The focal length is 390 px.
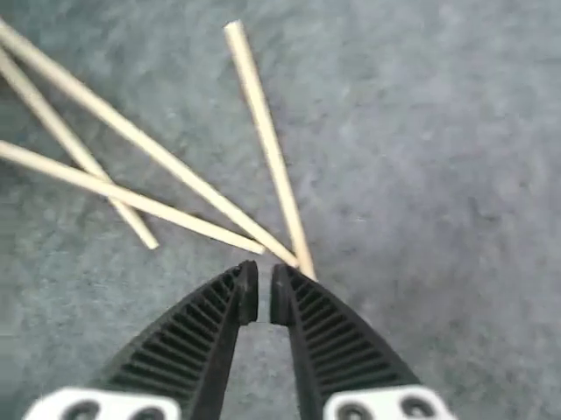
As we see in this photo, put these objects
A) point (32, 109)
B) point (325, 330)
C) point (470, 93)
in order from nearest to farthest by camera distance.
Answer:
point (325, 330) → point (32, 109) → point (470, 93)

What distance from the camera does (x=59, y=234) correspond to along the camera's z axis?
0.171m

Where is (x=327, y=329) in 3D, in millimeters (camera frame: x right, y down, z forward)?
(10, 30, 100)

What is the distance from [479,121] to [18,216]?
212mm

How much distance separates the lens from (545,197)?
0.648 feet

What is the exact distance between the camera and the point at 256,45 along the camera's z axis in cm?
17.6

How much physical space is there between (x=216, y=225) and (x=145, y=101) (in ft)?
0.204

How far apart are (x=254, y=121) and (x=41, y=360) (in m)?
0.142

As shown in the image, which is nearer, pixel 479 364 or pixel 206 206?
pixel 206 206

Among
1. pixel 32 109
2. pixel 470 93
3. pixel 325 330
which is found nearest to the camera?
pixel 325 330

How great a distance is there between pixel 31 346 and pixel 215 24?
0.536 feet

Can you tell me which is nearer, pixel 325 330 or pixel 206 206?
pixel 325 330

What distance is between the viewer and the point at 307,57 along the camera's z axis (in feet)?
0.587

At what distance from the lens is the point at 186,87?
0.173 meters

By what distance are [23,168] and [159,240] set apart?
6.3 centimetres

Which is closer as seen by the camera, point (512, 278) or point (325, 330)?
point (325, 330)

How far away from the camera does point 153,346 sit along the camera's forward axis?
0.297 ft

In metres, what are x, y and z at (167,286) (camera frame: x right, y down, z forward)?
(-0.055, 0.034, 0.178)

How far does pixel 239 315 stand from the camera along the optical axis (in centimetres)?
11.6

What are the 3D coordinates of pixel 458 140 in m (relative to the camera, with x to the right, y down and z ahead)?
(0.081, -0.034, 0.190)

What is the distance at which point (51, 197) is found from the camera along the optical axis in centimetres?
17.0

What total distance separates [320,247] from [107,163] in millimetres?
101

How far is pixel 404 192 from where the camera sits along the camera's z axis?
18.9 centimetres
